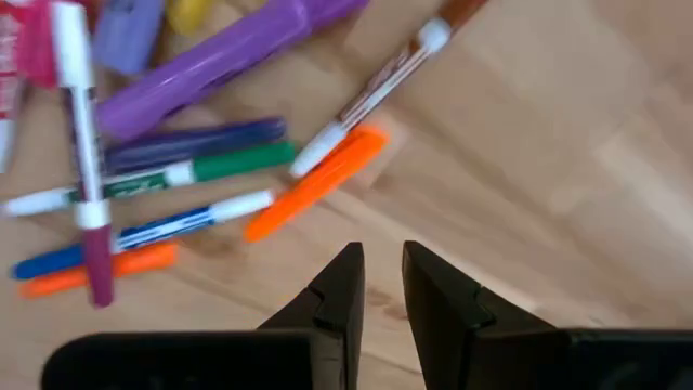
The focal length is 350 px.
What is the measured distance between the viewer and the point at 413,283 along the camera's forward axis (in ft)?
0.298

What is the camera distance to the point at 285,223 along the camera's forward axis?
0.616 ft

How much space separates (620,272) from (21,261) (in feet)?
1.145

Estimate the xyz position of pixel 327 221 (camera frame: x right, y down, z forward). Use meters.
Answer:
(-0.012, 0.013, 0.189)

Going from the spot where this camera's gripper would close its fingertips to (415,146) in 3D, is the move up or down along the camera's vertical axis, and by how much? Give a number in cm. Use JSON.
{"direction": "up", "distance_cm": 4.3}

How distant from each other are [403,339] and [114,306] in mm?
178

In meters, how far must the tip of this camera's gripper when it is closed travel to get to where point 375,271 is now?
0.100

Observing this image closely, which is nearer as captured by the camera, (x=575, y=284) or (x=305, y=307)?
(x=305, y=307)

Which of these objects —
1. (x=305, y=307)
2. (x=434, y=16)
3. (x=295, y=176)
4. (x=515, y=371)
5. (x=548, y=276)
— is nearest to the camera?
(x=515, y=371)

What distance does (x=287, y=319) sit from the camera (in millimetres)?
62

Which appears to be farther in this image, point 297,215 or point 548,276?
point 548,276

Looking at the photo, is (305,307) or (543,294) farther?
(543,294)

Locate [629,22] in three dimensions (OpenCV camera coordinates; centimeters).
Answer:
(12.5, -7.8, 15.6)

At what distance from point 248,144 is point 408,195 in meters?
0.085

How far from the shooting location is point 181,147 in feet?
0.523

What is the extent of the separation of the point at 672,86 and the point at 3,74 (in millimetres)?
299

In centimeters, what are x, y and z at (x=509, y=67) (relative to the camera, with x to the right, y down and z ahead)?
(7.3, -5.9, 16.1)

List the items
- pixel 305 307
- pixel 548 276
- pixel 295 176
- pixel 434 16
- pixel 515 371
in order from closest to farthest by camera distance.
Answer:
pixel 515 371 → pixel 305 307 → pixel 434 16 → pixel 295 176 → pixel 548 276

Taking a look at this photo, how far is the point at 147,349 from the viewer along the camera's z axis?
3.6 cm

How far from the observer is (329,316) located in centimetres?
6.3

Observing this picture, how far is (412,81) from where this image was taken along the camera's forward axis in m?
0.161

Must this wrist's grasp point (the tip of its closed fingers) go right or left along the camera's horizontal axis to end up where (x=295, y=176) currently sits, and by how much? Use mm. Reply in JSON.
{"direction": "left", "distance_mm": 38}

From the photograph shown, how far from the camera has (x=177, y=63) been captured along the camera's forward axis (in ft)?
0.452

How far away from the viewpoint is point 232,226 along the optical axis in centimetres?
18.6

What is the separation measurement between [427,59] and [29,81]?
0.171 m

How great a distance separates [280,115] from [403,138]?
6.0 centimetres

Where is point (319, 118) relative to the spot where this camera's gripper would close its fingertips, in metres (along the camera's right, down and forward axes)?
(-0.025, -0.055, 0.056)
